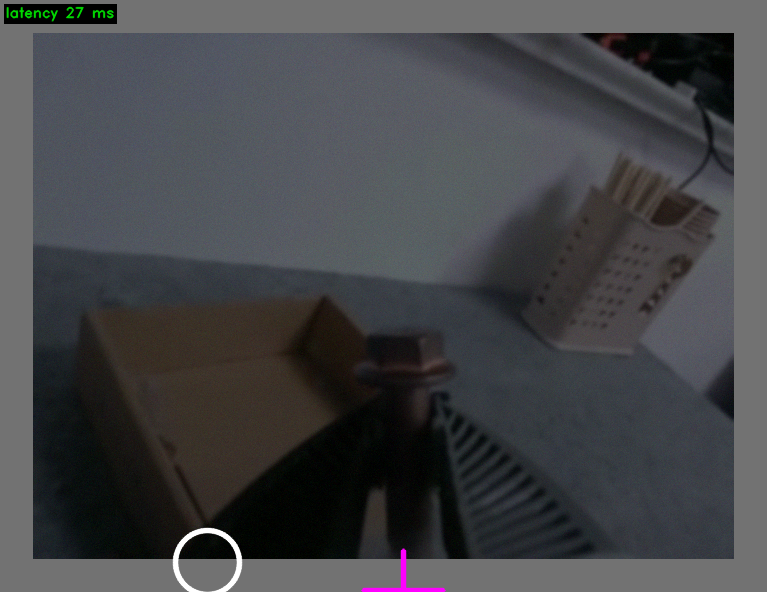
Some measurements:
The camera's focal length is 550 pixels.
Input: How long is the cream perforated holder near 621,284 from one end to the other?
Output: Roughly 223 millimeters.
